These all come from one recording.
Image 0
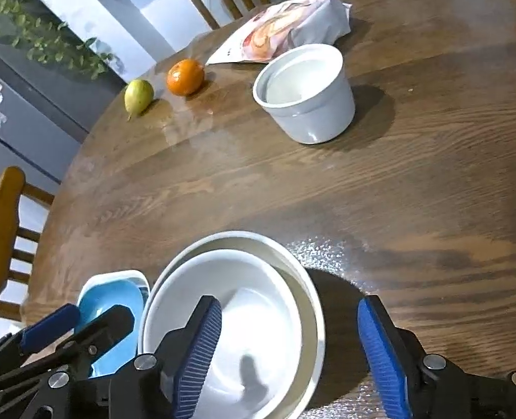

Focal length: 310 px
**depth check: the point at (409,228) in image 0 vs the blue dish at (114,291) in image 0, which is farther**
blue dish at (114,291) in image 0

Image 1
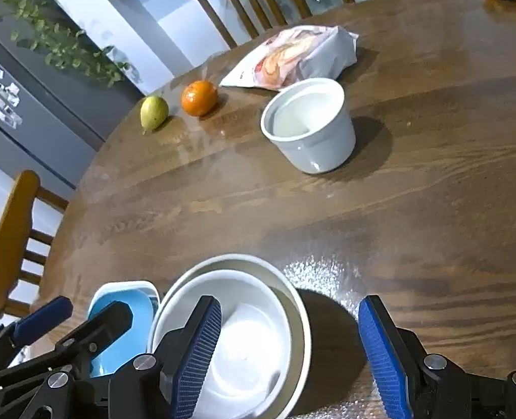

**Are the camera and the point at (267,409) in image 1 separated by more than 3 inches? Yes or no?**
yes

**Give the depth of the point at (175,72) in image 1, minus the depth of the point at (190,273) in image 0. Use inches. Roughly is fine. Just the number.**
48

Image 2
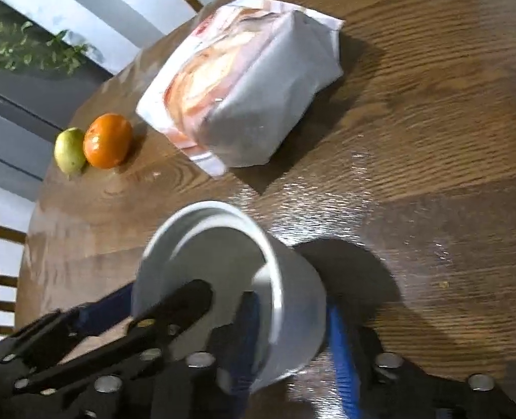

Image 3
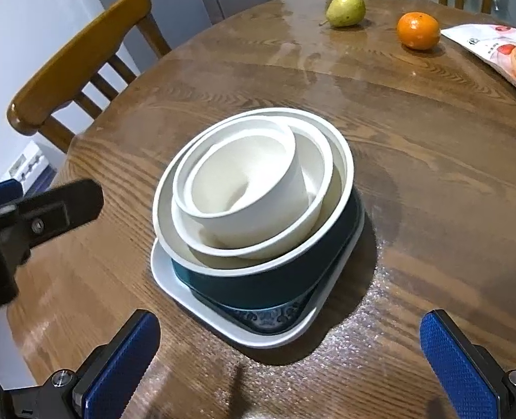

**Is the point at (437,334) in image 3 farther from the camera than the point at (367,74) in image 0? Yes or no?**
no

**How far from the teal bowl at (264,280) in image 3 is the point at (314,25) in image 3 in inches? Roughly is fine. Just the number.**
18

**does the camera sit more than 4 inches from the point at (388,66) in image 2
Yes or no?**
yes

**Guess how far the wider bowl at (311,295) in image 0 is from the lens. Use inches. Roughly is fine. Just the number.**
6

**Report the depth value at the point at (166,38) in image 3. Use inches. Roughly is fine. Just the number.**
53

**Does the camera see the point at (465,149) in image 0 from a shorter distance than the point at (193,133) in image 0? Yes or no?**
yes

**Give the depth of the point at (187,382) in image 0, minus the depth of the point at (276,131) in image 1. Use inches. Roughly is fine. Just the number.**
-9

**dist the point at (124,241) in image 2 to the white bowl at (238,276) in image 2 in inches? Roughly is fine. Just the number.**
6

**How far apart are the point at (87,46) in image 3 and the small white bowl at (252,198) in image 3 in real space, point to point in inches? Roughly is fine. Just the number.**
24

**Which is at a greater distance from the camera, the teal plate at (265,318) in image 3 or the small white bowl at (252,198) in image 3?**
teal plate

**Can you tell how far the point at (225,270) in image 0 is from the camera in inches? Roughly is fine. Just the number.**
8

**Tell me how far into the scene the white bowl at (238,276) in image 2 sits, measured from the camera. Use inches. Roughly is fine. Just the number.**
7

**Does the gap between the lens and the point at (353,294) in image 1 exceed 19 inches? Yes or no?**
no

